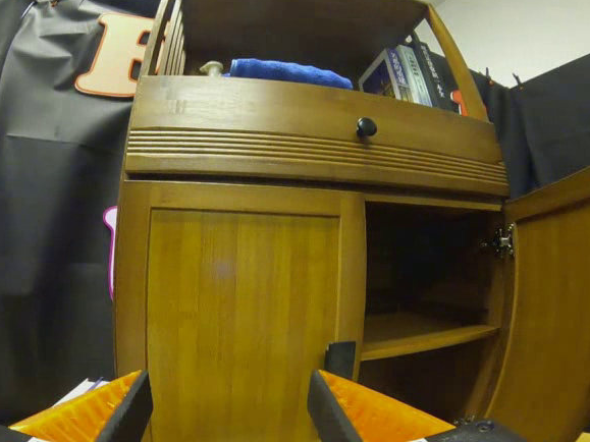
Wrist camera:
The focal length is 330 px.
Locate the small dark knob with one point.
x=366, y=127
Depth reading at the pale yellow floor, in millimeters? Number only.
Not found
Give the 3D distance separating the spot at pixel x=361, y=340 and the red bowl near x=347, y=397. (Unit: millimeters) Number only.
Not in frame
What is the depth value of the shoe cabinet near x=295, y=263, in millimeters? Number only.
331
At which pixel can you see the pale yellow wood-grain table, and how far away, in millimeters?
Not visible
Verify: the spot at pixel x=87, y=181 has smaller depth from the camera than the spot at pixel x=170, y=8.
No
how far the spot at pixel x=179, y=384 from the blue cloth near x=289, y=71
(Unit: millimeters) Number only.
450
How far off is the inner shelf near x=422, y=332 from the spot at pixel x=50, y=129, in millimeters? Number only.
818
